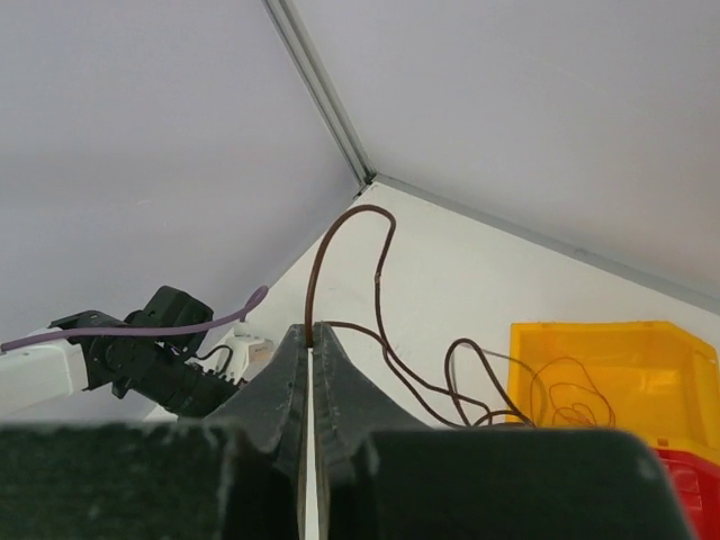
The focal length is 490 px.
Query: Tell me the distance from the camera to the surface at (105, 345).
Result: Estimated at 17.9 inches.
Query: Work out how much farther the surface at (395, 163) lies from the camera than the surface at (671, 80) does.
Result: I'd say 16.6 inches.
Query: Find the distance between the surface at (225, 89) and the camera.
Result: About 27.2 inches from the camera.
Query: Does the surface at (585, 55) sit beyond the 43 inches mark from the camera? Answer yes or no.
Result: no
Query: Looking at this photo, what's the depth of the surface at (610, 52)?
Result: 16.8 inches, roughly.
